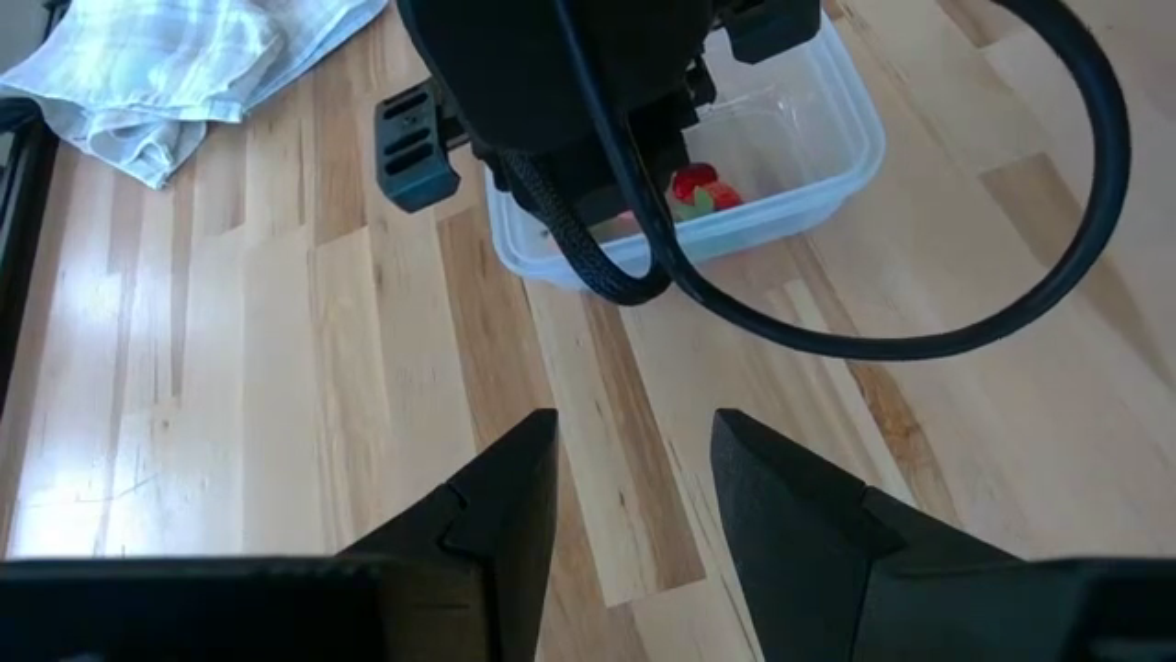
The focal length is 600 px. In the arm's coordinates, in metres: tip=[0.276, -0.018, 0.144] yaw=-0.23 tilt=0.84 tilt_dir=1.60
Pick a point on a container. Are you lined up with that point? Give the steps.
Container: pixel (791, 138)
Going straight down, the gripper lands at: (722, 542)
Offset right in the image ≈ 0.055 m
Offset up in the image ≈ 0.196 m
Image right, in the arm's axes = (cos(yaw), sin(yaw)) = (cos(-0.23), sin(-0.23)) = (0.974, -0.228)
Image up, in the arm's axes = (-sin(yaw), cos(yaw)) = (0.228, 0.974)
Move = offset right * image right + offset up * image up = 0.055 * (0.974, -0.228) + 0.196 * (0.228, 0.974) = (0.098, 0.178) m
Target = tip + move = (0.276, -0.018) + (0.098, 0.178) = (0.374, 0.160) m
Length of the move = sqrt(0.098^2 + 0.178^2) = 0.203 m
Lined up (within 0.02 m)? 0.203 >= 0.02, so no
